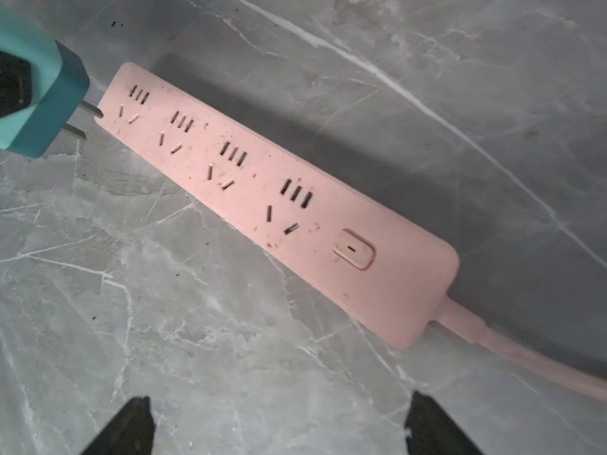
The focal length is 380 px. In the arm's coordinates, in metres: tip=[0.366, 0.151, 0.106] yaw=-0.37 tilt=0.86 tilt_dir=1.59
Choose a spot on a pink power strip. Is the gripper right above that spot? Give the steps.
Pink power strip: at (272, 194)
Going straight down, the gripper lands at: (350, 382)
Gap right in the picture: about -0.026 m
Gap up in the picture: about 0.077 m
Picture right, in the arm's axes = (cos(yaw), sin(yaw)) = (cos(-0.37), sin(-0.37)) = (0.932, -0.362)
Picture up, in the arm's axes = (-sin(yaw), cos(yaw)) = (0.362, 0.932)
Move = gap right * picture right + gap up * picture up = -0.026 * (0.932, -0.362) + 0.077 * (0.362, 0.932) = (0.004, 0.081) m
Goal = tip + move = (0.366, 0.151) + (0.004, 0.081) = (0.370, 0.232) m
Length of the move = sqrt(0.004^2 + 0.081^2) = 0.081 m
Lined up (within 0.02 m)? 0.081 >= 0.02, so no
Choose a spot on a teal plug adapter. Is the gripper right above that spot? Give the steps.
Teal plug adapter: at (47, 104)
Going straight down, the gripper lands at: (350, 382)
Gap right in the picture: about -0.088 m
Gap up in the picture: about 0.096 m
Picture right, in the arm's axes = (cos(yaw), sin(yaw)) = (cos(-0.37), sin(-0.37)) = (0.932, -0.362)
Picture up, in the arm's axes = (-sin(yaw), cos(yaw)) = (0.362, 0.932)
Move = gap right * picture right + gap up * picture up = -0.088 * (0.932, -0.362) + 0.096 * (0.362, 0.932) = (-0.047, 0.121) m
Goal = tip + move = (0.366, 0.151) + (-0.047, 0.121) = (0.319, 0.272) m
Length of the move = sqrt((-0.047)^2 + 0.121^2) = 0.130 m
Lined up (within 0.02 m)? 0.130 >= 0.02, so no
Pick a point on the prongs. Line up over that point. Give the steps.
Prongs: at (93, 111)
Going straight down, the gripper lands at: (350, 382)
Gap right in the picture: about -0.153 m
Gap up in the picture: about 0.148 m
Picture right, in the arm's axes = (cos(yaw), sin(yaw)) = (cos(-0.37), sin(-0.37)) = (0.932, -0.362)
Picture up, in the arm's axes = (-sin(yaw), cos(yaw)) = (0.362, 0.932)
Move = gap right * picture right + gap up * picture up = -0.153 * (0.932, -0.362) + 0.148 * (0.362, 0.932) = (-0.089, 0.193) m
Goal = tip + move = (0.366, 0.151) + (-0.089, 0.193) = (0.277, 0.344) m
Length of the move = sqrt((-0.089)^2 + 0.193^2) = 0.213 m
Lined up before moving (within 0.02 m)? 0.213 >= 0.02, so no
